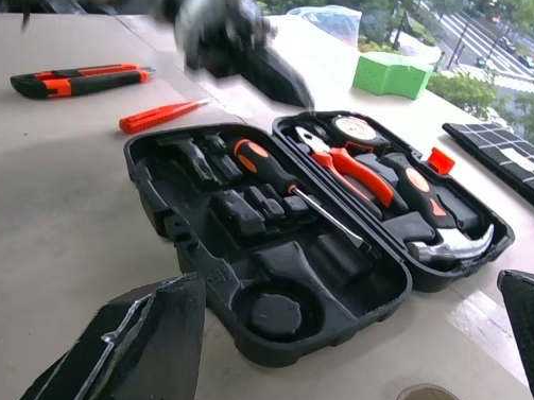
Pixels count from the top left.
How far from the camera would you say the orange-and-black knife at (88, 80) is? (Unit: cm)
~44.6 cm
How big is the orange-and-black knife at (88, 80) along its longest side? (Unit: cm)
~14.4 cm
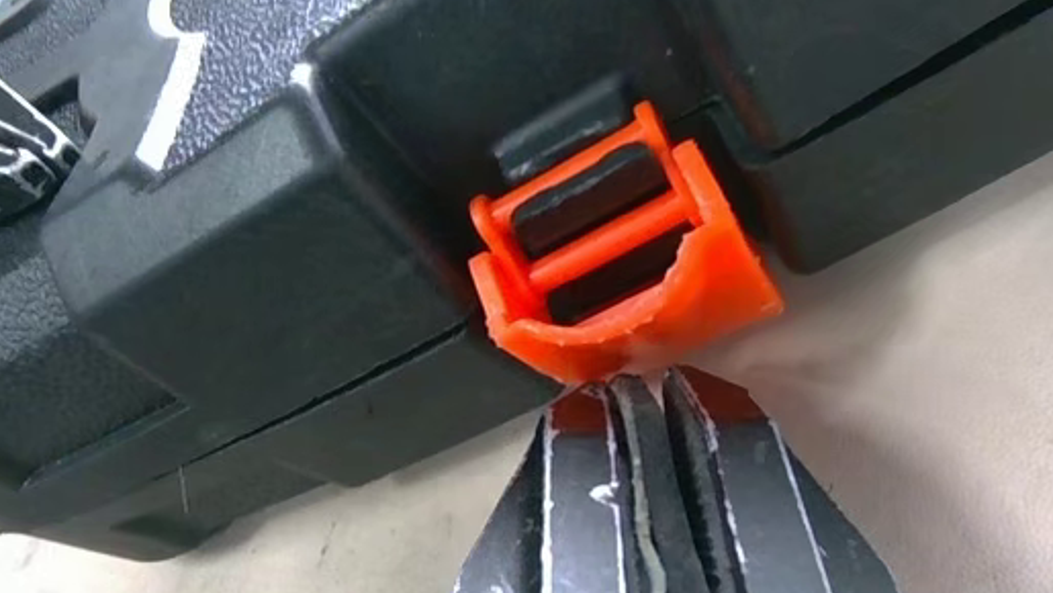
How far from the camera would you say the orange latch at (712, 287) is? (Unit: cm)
~8.0 cm
